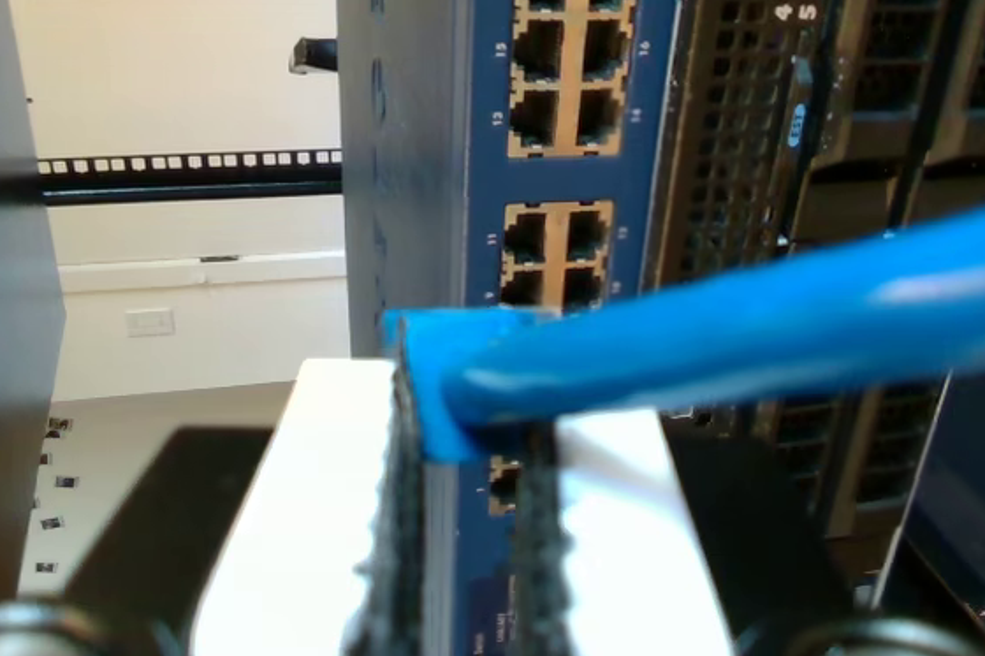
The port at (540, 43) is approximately 0.01 metres in width.
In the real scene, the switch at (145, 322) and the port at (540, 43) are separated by 3.12 metres, point to point.
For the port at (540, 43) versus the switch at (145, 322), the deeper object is the switch.
